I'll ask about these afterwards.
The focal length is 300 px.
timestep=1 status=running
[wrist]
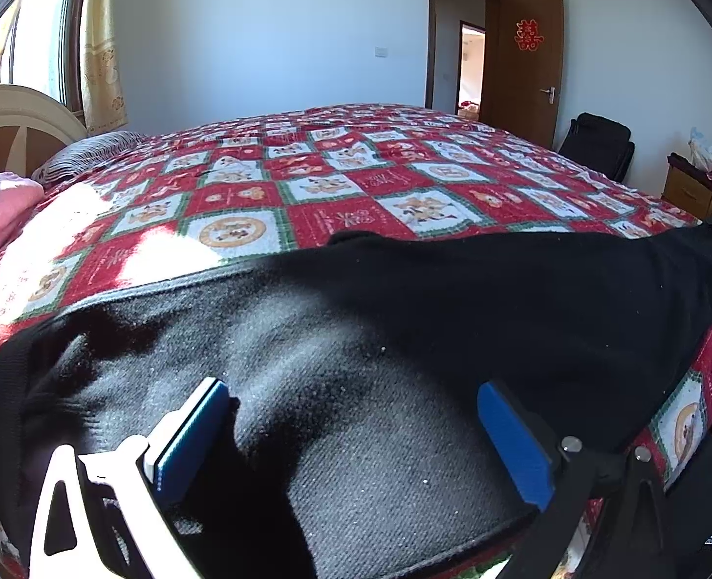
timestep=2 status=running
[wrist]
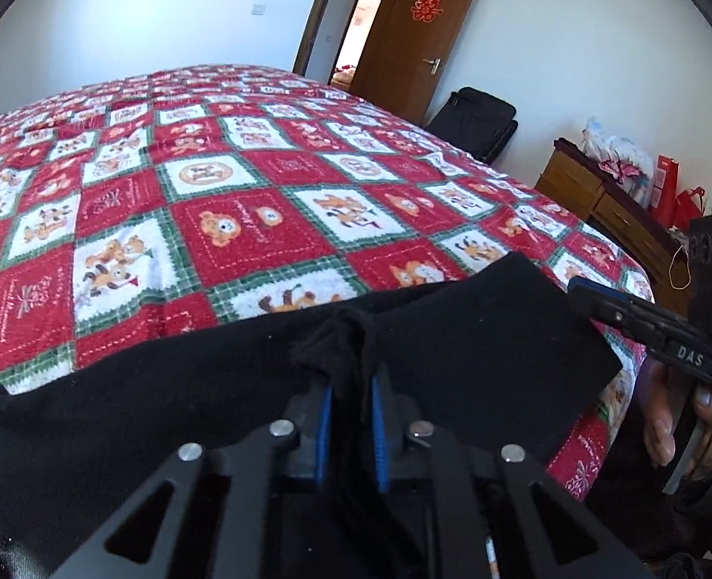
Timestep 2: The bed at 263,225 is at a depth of 20.7 cm.
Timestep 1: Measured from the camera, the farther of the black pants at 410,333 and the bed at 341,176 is the bed.
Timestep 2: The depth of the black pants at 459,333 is 15.5 cm.
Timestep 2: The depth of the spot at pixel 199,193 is 21.7 cm.
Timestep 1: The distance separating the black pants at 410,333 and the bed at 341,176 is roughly 27.0 cm.
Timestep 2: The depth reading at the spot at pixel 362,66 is 238.4 cm.
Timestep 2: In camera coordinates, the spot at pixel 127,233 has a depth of 16.6 cm.
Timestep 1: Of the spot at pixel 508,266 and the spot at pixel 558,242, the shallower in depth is the spot at pixel 508,266.
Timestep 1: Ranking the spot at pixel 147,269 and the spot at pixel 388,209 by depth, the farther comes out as the spot at pixel 388,209.
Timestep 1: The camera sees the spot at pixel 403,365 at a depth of 11.9 cm.
